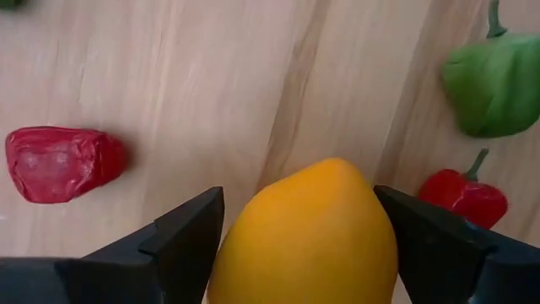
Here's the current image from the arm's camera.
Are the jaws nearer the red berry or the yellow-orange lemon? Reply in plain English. From the fingertips, the nearer of the red berry and the yellow-orange lemon is the yellow-orange lemon.
